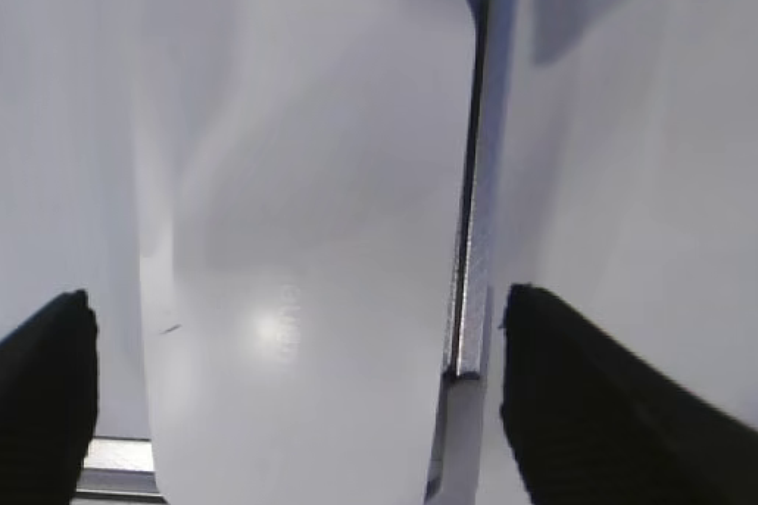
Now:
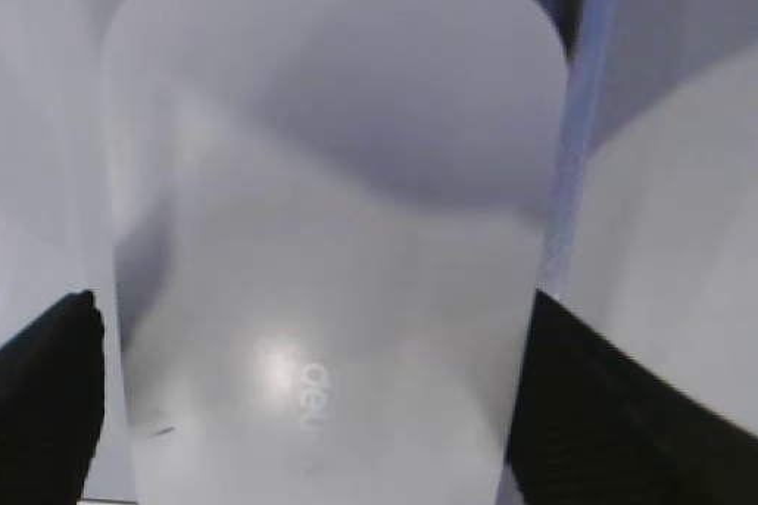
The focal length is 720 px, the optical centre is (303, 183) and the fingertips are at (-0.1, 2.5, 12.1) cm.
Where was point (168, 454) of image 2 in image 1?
[175, 353]
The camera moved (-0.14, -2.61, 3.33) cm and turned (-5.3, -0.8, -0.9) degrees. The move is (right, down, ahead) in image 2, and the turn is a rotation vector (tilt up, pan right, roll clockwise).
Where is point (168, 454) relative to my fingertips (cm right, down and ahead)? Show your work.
In image 1: (175, 353)
Lens distortion: small
Without the rotation = (175, 353) rotated by (5.3, 0.8, 0.9) degrees = (185, 282)
Shift in y = 282 − 454 = -172 px
Pixels from centre = 282 − 183 = 99 px
Depth = (focal length × move down − pixels from centre × move ahead) / shift = (720 × (-2.61) − 99 × 3.33) / (-172) = (-1879.2 − 329.67) / (-172) = -2208.87 / (-172) = 12.8 cm
Right of the camera = (x − centre x) × depth / focal length = (168 − 303) × 12.8 / 720 = -2.4 cm
Down from the camera = (y − centre y) × depth / focal length = (454 − 183) × 12.8 / 720 = 4.8 cm
Offset = (right, down, depth) − fingertips = (-2.4, 4.8, 12.8) − (-0.1, 2.5, 12.1) = (-2.3, 2.3, 0.7) cm
Between the fingers? no
